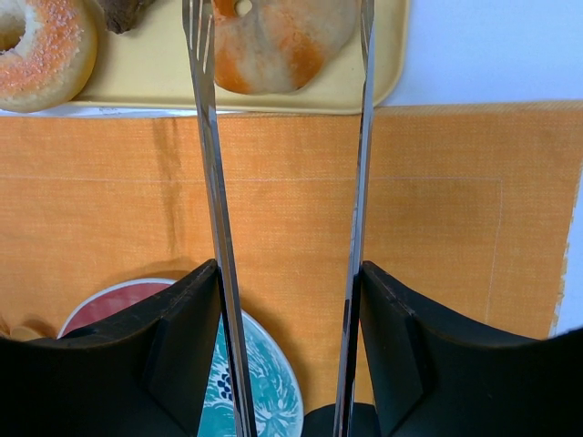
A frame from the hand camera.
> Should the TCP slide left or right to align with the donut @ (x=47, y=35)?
Left.
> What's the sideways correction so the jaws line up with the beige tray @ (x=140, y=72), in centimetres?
Left: 10.9 centimetres.
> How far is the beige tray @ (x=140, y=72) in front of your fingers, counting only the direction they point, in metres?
Approximately 0.168 metres.
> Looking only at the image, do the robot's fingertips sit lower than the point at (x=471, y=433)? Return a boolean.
False.
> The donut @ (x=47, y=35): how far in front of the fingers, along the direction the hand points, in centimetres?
Approximately 15.5 centimetres.
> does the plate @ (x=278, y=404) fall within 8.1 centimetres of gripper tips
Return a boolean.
False
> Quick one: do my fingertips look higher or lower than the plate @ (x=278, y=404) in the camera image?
Higher.
